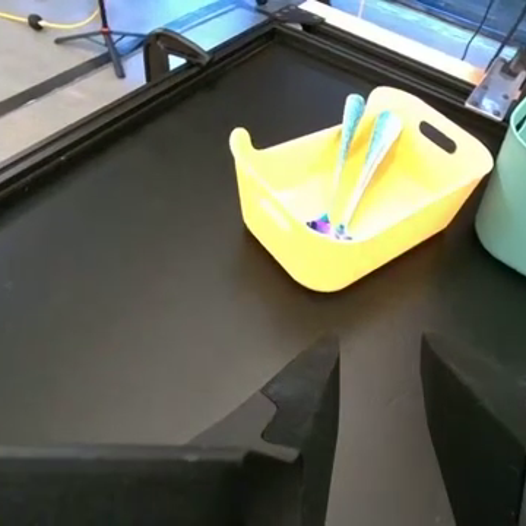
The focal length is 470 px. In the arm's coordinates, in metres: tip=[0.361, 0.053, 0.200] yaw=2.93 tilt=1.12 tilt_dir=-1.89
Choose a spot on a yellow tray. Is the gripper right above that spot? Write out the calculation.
Yellow tray: pixel (287, 219)
Spot straight below the gripper: below the image
Error right in the image: about -0.016 m
Error up in the image: about 0.180 m
Image right, in the arm's axes = (cos(yaw), sin(yaw)) = (cos(2.93), sin(2.93)) = (-0.978, 0.210)
Image up, in the arm's axes = (-sin(yaw), cos(yaw)) = (-0.210, -0.978)
Move = error right * image right + error up * image up = -0.016 * (-0.978, 0.210) + 0.180 * (-0.210, -0.978) = (-0.022, -0.179) m
Goal = tip + move = (0.361, 0.053) + (-0.022, -0.179) = (0.339, -0.126) m
Distance to move = sqrt((-0.022)^2 + (-0.179)^2) = 0.180 m
Lined up (within 0.02 m)? 0.180 >= 0.02, so no
